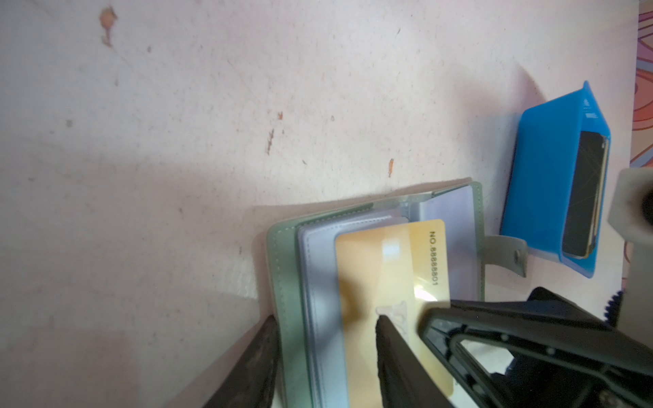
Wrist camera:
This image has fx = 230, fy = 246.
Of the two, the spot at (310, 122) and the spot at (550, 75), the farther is the spot at (550, 75).
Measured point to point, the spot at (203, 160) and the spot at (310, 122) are five centimetres apart.
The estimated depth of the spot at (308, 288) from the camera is nine centimetres.
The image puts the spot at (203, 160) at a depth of eight centimetres.
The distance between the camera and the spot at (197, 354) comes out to eight centimetres.
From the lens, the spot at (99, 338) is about seven centimetres away.
